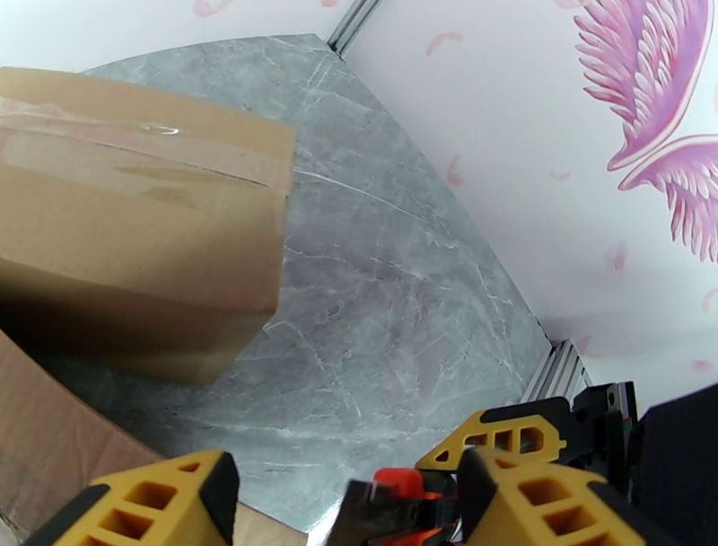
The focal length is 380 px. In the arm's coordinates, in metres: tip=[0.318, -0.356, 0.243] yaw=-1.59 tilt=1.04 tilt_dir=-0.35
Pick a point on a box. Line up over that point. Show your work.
Box: pixel (143, 196)
Going straight down, the gripper lands at: (213, 453)
Gap right in the image ≈ -0.079 m
Gap up in the image ≈ 0.110 m
Image right, in the arm's axes = (cos(yaw), sin(yaw)) = (cos(-1.59), sin(-1.59)) = (-0.019, -1.000)
Image up, in the arm's axes = (-sin(yaw), cos(yaw)) = (1.000, -0.019)
Move = gap right · image right + gap up · image up = -0.079 · (-0.019, -1.000) + 0.110 · (1.000, -0.019) = (0.112, 0.077) m
Target = tip + move = (0.318, -0.356) + (0.112, 0.077) = (0.430, -0.279) m
Distance to move = √(0.112² + 0.077²) = 0.136 m
Lined up already (within 0.02 m)? 0.136 ≥ 0.02, so no
